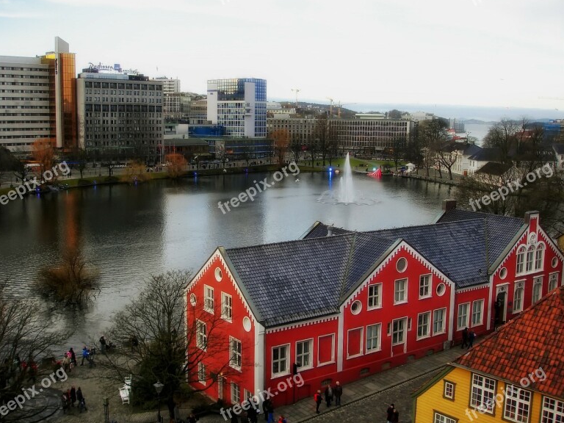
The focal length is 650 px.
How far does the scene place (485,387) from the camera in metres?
22.7

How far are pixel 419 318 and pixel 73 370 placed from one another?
2020 centimetres

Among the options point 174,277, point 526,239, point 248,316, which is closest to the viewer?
point 248,316

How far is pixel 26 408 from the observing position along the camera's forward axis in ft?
104

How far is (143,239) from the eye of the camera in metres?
76.8

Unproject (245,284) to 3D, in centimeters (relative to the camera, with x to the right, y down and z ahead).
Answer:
(-177, 356, 3153)

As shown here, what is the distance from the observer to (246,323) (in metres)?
31.2

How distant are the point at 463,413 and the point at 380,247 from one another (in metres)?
13.2

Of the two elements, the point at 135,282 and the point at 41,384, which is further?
the point at 135,282

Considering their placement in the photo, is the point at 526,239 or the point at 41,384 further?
the point at 526,239

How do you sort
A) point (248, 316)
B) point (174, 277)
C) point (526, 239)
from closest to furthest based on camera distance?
point (248, 316) < point (526, 239) < point (174, 277)

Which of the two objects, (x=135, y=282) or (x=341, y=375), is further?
(x=135, y=282)

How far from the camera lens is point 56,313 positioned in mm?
50066

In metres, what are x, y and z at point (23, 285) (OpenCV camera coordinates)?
(-22.65, 6.48, 56.66)

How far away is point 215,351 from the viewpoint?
32677 millimetres

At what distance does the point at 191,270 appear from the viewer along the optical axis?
200 ft

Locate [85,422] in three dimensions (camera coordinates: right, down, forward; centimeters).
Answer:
(-936, 1006, 3077)

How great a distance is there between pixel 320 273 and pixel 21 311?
60.6ft

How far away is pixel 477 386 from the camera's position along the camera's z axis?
22781 millimetres

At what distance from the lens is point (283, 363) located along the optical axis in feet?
104

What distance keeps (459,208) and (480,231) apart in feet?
109

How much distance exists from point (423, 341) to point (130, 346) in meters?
16.5

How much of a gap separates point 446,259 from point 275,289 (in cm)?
1282
